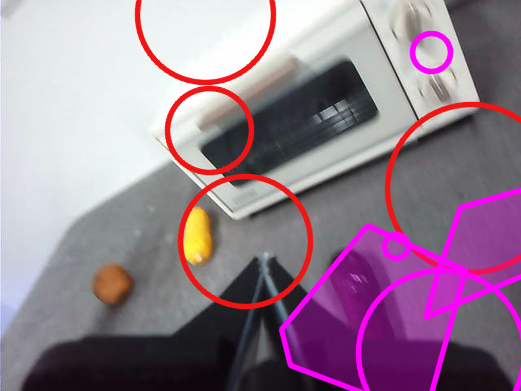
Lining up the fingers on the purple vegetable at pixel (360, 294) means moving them 8.3 cm to the right and 13.2 cm down.
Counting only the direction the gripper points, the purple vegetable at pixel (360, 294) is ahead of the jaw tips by 17.1 cm.
